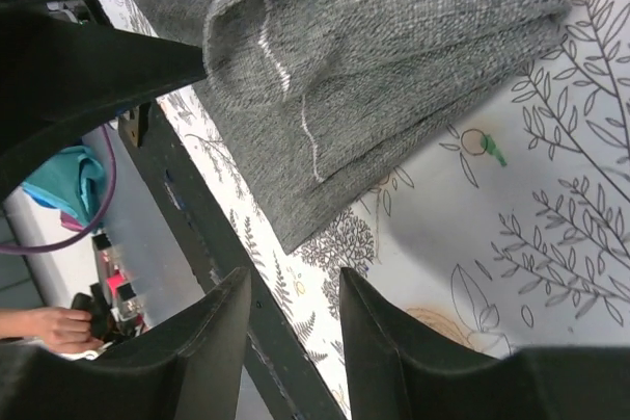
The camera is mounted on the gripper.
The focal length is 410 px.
sideways alignment to the cloth @ (337,68): right: 1.2 centimetres
depth to the cloth @ (337,68): 11.4 centimetres
